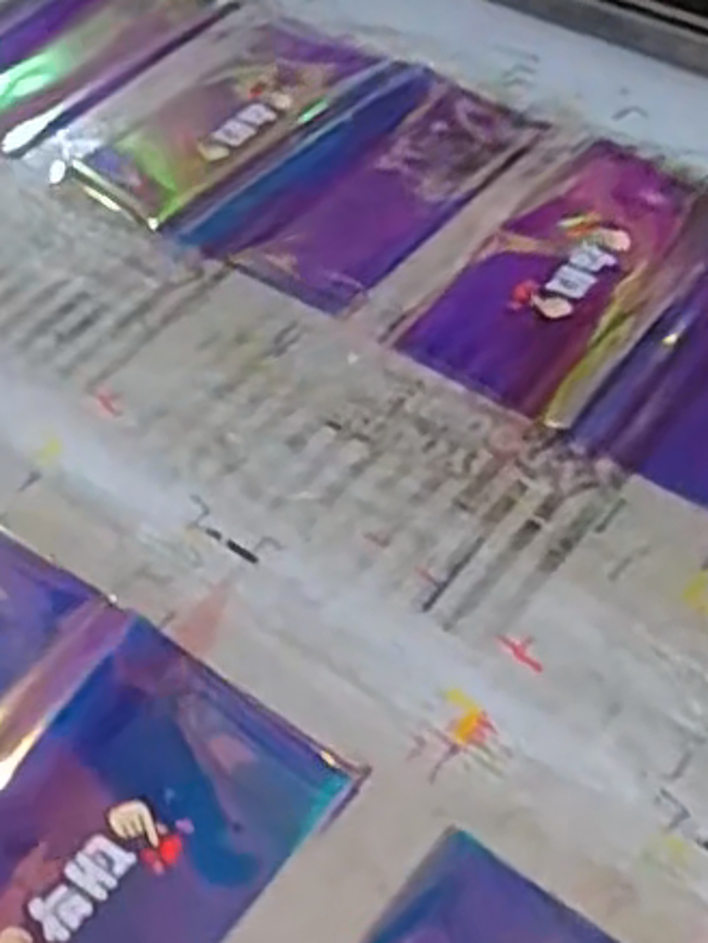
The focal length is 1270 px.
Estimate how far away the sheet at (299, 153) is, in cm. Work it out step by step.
Endpoints: (66, 177), (534, 129)
True size ≈ 40.1 cm
Size in pixels = √((534 - 66)² + (177 - 129)²) = 470 px
Depth = focal length · true size / size in pixels = 1270 · 40.1 / 470 = 108.4 cm
